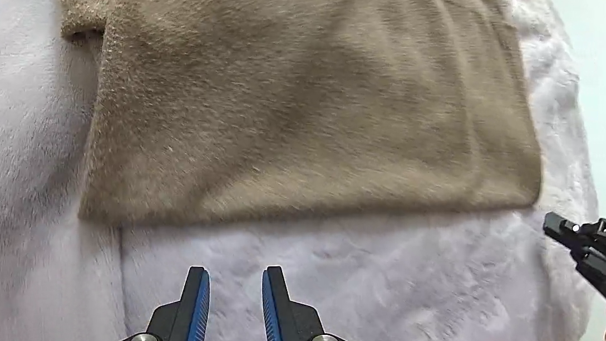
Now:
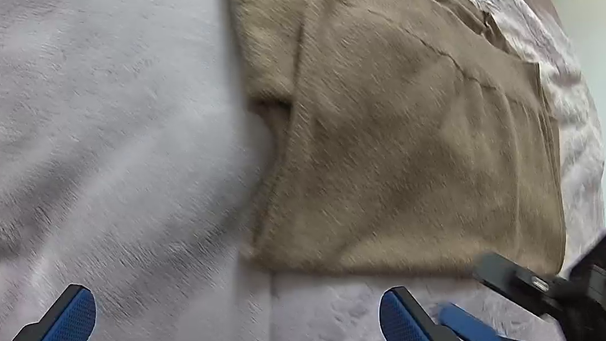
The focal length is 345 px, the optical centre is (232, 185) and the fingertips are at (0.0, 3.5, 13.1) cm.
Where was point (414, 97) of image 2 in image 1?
out of view
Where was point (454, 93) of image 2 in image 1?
out of view
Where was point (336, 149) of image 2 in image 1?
[176, 71]
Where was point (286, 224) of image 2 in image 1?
[109, 169]
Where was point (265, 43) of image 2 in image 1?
out of view
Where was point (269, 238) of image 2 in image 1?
[86, 188]
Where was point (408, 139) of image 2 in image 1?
[288, 47]
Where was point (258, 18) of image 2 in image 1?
out of view
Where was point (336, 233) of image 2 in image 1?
[190, 173]
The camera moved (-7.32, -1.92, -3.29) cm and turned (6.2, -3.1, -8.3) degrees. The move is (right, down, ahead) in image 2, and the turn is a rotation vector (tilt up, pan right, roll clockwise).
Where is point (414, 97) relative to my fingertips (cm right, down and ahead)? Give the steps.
Same point in image 1: out of view, so can't triangulate
Depth by eye ≈ 22.6 cm
Right of the camera ≈ 13.6 cm
Down from the camera ≈ -6.6 cm
From the fingertips = (right, down, depth) − fingertips = (13.6, -6.6, 22.6) − (0.0, 3.5, 13.1) = (13.6, -10.1, 9.5) cm
Between the fingers? no
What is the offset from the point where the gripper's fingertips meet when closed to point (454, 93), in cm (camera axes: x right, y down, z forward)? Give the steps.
Same point in image 1: out of view, so can't triangulate
Depth by eye ≈ 24.9 cm
Right of the camera ≈ 19.5 cm
Down from the camera ≈ -8.0 cm
From the fingertips = (right, down, depth) − fingertips = (19.5, -8.0, 24.9) − (0.0, 3.5, 13.1) = (19.5, -11.5, 11.8) cm
Between the fingers? no
